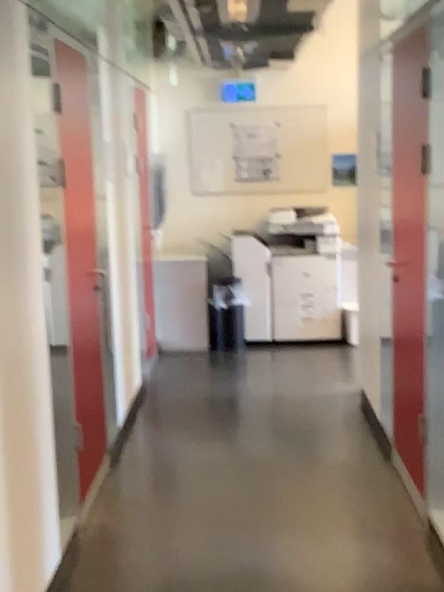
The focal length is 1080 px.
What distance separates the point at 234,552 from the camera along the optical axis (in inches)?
172

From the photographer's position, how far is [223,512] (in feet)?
16.1

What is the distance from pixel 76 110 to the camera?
401cm

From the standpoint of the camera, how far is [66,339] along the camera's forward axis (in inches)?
152

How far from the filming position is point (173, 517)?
479 cm

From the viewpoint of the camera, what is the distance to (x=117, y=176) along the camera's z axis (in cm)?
434

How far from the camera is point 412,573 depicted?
4161 millimetres
